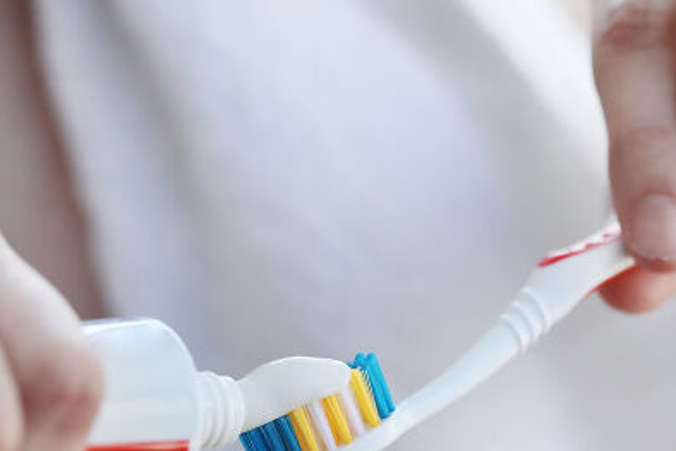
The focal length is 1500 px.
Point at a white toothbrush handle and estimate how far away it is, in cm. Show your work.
Position in the image: (525, 319)
Edges: (405, 422), (618, 239)
Apparent span = √((618 − 405)² + (422 − 239)²) = 281 px
Physical span ≈ 5.7 cm
Depth = focal length × physical span / apparent span = 1500 × 5.7 / 281 = 30.4 cm
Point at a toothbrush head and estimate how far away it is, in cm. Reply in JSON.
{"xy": [323, 436], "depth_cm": 27.6}
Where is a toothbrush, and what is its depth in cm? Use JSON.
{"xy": [438, 393], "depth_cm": 30.3}
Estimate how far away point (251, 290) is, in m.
0.37
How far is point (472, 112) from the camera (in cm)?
39.6
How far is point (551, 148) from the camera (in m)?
0.40
